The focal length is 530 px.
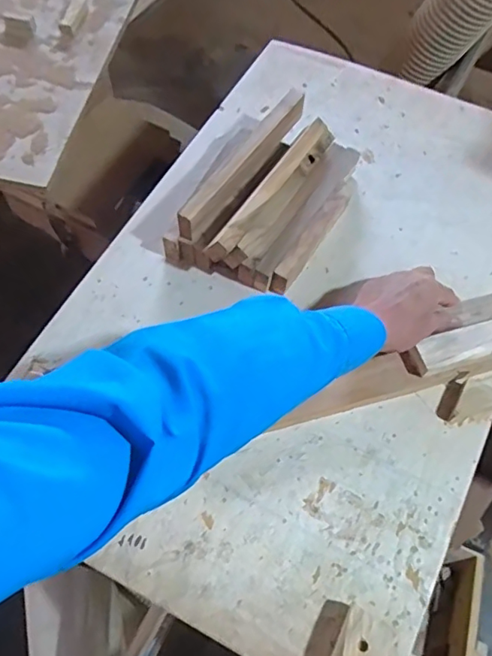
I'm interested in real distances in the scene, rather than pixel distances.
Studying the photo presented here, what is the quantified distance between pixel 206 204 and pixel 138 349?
329 millimetres

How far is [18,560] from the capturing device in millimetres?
234

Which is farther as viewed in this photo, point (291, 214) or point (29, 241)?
point (29, 241)

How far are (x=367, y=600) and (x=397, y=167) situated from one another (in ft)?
1.838

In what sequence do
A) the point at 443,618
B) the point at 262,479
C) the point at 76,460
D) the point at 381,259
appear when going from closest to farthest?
1. the point at 76,460
2. the point at 262,479
3. the point at 381,259
4. the point at 443,618

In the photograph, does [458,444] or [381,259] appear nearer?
[458,444]

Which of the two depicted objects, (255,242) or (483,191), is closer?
(255,242)

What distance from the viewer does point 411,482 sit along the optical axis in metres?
0.566

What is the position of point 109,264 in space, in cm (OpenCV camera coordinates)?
(-17.4, -8.1, 67.7)

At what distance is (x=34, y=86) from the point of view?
91.0 centimetres

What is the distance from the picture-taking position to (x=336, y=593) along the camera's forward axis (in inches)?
20.24

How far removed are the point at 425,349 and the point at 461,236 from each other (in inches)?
8.01

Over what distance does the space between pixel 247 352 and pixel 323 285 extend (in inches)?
12.51

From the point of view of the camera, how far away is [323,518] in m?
0.546

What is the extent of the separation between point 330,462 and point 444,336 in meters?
0.191

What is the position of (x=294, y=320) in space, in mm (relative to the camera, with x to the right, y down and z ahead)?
(40, -6, 452)

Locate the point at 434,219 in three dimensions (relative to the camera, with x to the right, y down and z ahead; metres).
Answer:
(0.250, -0.143, 0.722)

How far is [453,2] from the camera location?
0.983m

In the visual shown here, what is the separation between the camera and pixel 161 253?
2.295 feet

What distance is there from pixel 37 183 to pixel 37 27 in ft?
1.134

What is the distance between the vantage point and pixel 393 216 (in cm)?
72.4

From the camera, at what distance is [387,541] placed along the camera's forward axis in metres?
0.537

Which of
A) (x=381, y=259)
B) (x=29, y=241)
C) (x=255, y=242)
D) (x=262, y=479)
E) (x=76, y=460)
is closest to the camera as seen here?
(x=76, y=460)
